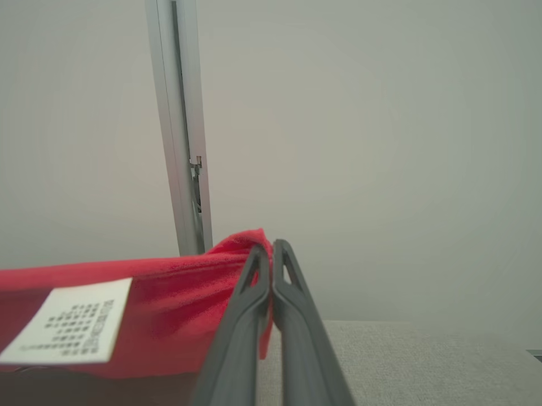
| viewer distance to pixel (150, 175) (inches) | 19.9 |
| pixel (513, 207) camera distance (inches) | 19.8 |
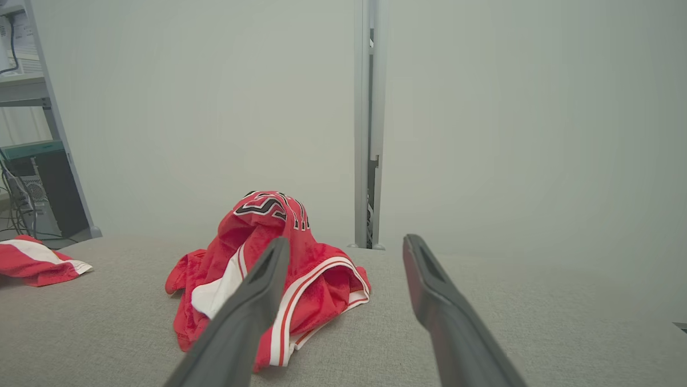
| viewer distance to pixel (434, 112) (inches) | 27.0 |
| pixel (174, 167) camera distance (inches) | 33.5 |
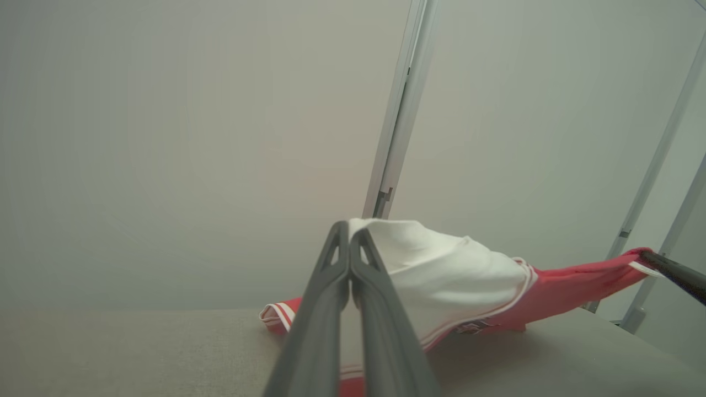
| viewer distance to pixel (489, 340) (inches) | 14.8 |
| pixel (508, 86) camera distance (inches) | 26.0 |
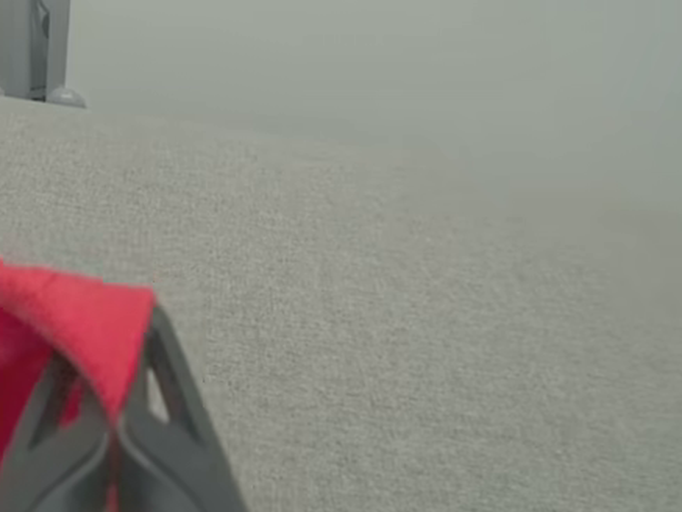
| viewer distance to pixel (406, 13) (inches) | 26.8 |
| pixel (320, 430) camera distance (inches) | 9.9 |
